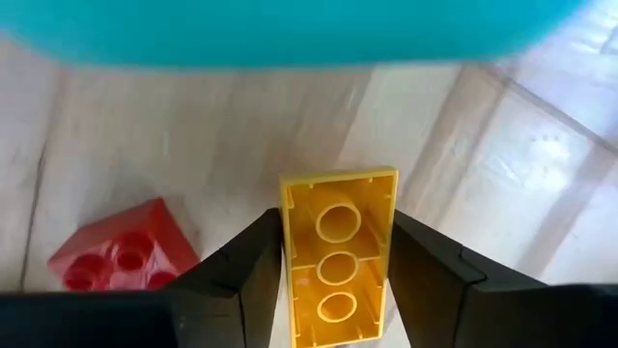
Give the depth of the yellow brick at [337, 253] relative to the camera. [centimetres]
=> Approximately 9.6 centimetres.
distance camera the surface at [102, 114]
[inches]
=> Maybe 3.9 inches.
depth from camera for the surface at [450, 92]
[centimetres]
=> The surface at [450, 92] sits about 11.8 centimetres away.
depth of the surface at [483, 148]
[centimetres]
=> Its depth is about 13.0 centimetres.
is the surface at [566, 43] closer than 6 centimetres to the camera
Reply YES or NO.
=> NO
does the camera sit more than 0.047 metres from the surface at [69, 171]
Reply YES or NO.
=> YES
